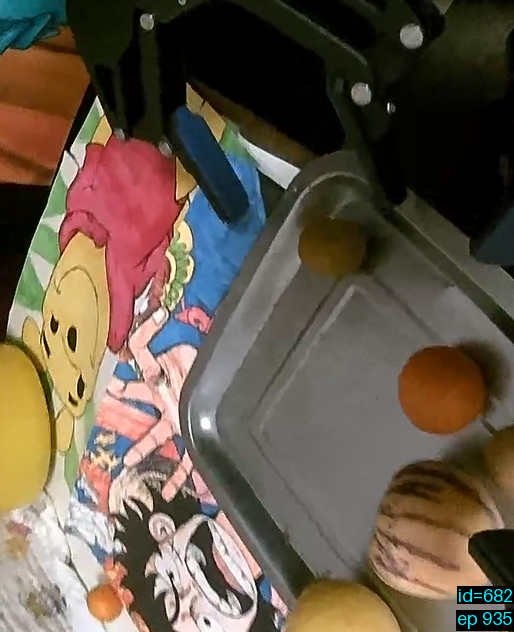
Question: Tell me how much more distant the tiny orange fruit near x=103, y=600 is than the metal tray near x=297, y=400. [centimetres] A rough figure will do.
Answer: 14

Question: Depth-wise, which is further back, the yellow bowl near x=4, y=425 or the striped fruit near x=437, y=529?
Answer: yellow bowl

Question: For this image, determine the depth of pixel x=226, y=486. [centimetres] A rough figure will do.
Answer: 30

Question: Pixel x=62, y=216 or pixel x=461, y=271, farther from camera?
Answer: pixel x=62, y=216

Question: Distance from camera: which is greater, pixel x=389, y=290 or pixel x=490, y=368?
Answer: pixel x=389, y=290

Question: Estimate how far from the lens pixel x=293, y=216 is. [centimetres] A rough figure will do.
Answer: 25

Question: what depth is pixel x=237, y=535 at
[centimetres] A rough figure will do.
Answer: 31

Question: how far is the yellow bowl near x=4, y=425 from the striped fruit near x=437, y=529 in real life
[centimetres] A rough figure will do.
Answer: 41

